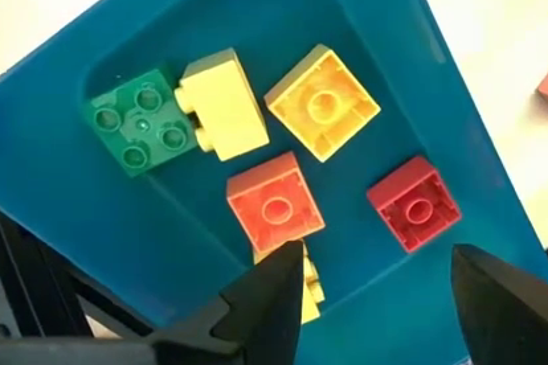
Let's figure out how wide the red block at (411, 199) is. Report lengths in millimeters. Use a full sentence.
To grasp the red block at (411, 199), the gripper must open about 31 millimeters.

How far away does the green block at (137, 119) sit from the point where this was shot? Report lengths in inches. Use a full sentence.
In this image, the depth of the green block at (137, 119) is roughly 6.0 inches.

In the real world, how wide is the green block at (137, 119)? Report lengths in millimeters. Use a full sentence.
The breadth of the green block at (137, 119) is about 30 millimeters.

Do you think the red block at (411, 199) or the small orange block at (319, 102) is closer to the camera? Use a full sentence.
Between the red block at (411, 199) and the small orange block at (319, 102), the lens is nearest to the small orange block.

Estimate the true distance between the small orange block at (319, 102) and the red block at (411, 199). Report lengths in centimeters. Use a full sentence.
The small orange block at (319, 102) and the red block at (411, 199) are 6.2 centimeters apart.

